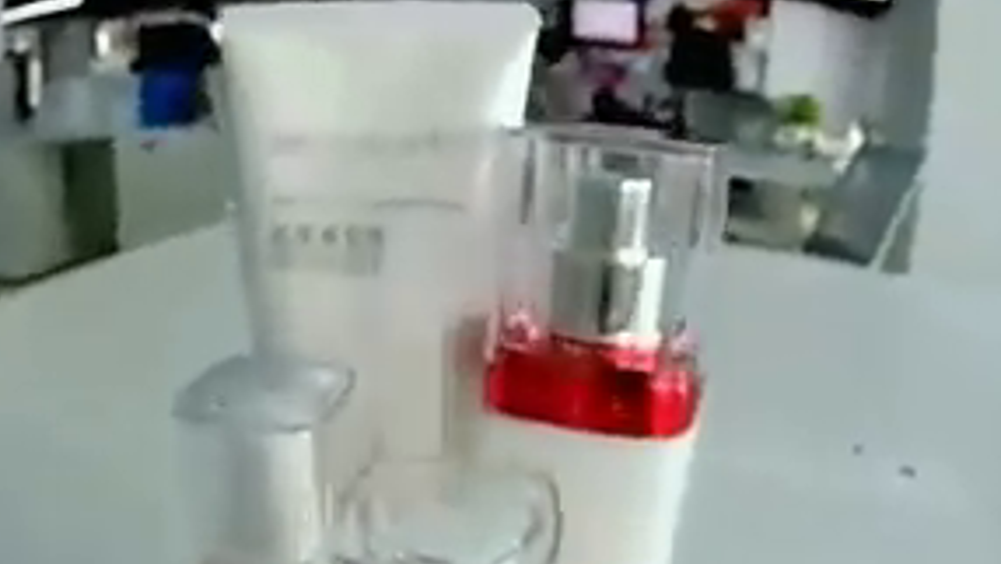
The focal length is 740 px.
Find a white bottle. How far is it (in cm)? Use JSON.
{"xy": [614, 211], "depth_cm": 11.6}
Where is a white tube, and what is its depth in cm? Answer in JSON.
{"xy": [372, 106], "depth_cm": 12.6}
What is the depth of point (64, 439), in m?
0.352
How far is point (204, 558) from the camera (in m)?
0.127
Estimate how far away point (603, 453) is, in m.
0.118
